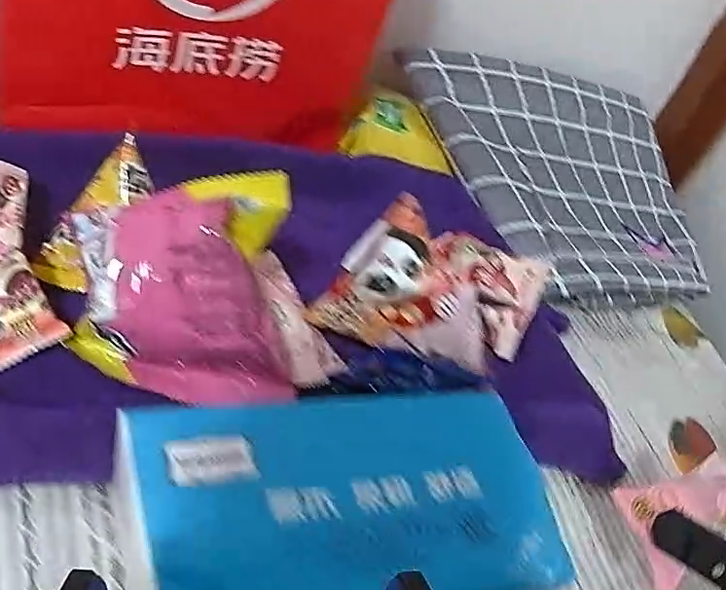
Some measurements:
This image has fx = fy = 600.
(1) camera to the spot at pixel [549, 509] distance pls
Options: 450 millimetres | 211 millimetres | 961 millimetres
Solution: 211 millimetres
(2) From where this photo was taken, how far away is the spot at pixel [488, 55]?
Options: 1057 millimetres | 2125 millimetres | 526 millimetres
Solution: 526 millimetres
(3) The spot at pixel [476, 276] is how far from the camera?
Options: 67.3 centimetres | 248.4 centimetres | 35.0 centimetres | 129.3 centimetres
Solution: 35.0 centimetres
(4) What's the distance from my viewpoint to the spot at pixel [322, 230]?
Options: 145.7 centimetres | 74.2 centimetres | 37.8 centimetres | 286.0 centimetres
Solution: 37.8 centimetres
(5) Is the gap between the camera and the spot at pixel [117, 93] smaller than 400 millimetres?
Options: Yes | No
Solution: Yes
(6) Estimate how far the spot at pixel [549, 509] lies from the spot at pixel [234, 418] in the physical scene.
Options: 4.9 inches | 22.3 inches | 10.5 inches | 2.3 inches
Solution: 4.9 inches
